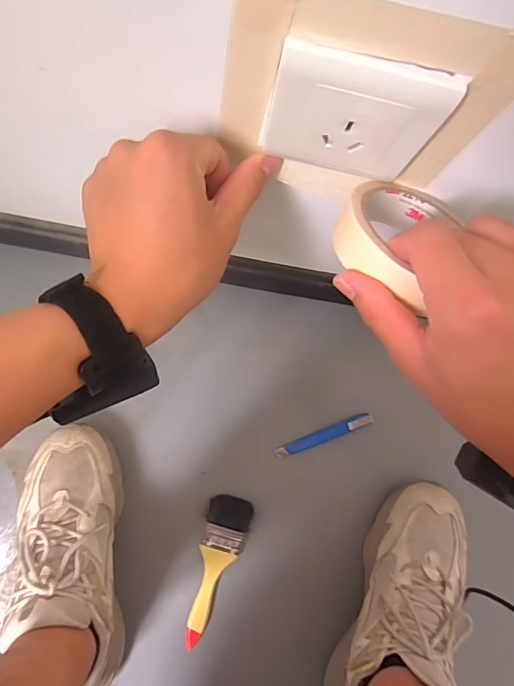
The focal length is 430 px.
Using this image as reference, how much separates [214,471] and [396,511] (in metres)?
0.222

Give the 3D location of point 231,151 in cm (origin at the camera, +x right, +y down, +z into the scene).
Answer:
(-1.6, -12.4, 27.5)

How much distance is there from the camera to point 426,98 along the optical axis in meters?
0.203

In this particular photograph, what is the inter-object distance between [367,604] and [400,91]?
1.589 feet

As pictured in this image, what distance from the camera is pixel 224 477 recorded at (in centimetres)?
52.9

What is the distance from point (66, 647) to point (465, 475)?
344 millimetres

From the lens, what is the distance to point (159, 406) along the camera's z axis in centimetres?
54.5

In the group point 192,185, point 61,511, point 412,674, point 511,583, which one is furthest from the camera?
point 511,583

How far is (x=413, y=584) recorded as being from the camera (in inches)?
17.50

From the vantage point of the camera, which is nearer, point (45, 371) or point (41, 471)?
point (45, 371)

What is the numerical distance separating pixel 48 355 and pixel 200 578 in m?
0.414

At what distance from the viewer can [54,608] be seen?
0.378 metres

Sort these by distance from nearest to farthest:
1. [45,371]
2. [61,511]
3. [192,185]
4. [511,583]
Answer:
[45,371] < [192,185] < [61,511] < [511,583]

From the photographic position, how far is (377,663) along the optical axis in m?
0.408

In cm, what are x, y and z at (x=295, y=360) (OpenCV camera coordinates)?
(4.8, 2.2, 53.1)

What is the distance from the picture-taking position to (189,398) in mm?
543

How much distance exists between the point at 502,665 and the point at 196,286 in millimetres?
504

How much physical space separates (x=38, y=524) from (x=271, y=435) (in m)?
0.271

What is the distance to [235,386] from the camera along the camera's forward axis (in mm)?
540

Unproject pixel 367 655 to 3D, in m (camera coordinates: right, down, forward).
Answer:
(0.109, 0.309, 0.421)

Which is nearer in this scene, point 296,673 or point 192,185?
point 192,185

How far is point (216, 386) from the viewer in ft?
1.777

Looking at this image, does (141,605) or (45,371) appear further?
(141,605)
